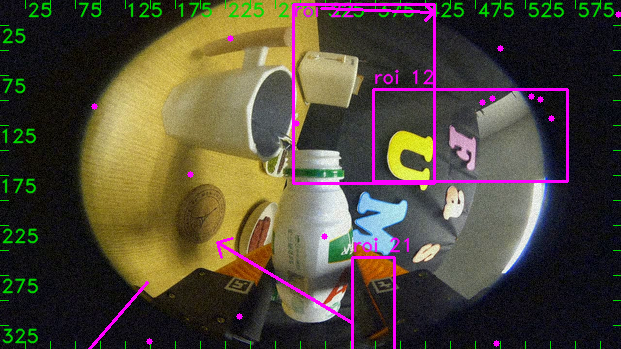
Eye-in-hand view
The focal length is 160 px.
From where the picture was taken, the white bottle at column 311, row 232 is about 8.4 centimetres away.
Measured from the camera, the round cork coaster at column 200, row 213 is 16.7 centimetres away.
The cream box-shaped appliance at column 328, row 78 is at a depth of 34.2 centimetres.
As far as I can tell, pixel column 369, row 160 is 73.1 centimetres from the camera.
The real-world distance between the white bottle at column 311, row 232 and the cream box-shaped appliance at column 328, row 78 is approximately 43.6 centimetres.
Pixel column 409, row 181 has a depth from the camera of 72.8 centimetres.
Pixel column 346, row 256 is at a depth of 9.2 centimetres.
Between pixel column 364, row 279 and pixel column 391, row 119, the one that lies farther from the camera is pixel column 391, row 119.
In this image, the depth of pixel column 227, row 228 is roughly 24.7 centimetres.
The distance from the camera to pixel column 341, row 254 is 9.0 centimetres.
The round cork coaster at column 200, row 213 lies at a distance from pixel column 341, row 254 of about 18.4 centimetres.
